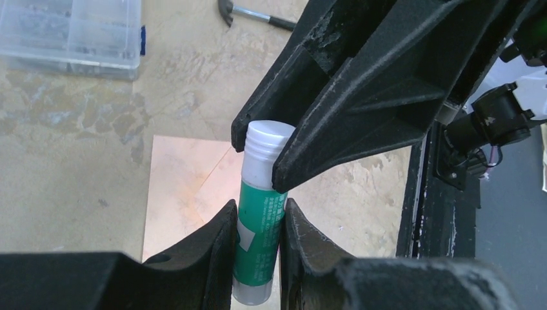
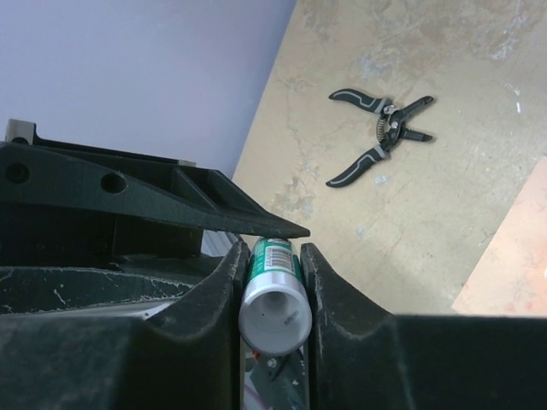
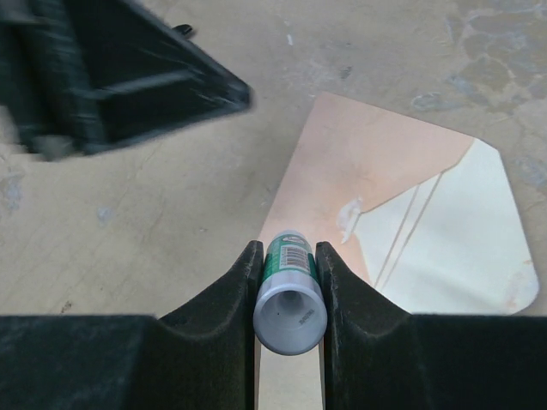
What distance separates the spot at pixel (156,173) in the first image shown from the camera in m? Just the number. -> 0.314
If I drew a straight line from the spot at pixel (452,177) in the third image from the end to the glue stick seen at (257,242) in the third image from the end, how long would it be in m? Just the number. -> 0.500
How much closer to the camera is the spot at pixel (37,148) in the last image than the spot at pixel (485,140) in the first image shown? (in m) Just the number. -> 0.330
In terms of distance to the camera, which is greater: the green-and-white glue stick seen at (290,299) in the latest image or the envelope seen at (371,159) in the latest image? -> envelope
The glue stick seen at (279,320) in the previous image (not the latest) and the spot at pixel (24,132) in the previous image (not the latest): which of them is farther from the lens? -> spot at pixel (24,132) in the previous image (not the latest)
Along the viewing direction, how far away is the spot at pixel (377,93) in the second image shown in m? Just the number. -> 0.457
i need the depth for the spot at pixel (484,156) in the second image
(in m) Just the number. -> 0.346
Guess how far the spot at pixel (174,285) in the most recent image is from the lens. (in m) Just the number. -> 0.301
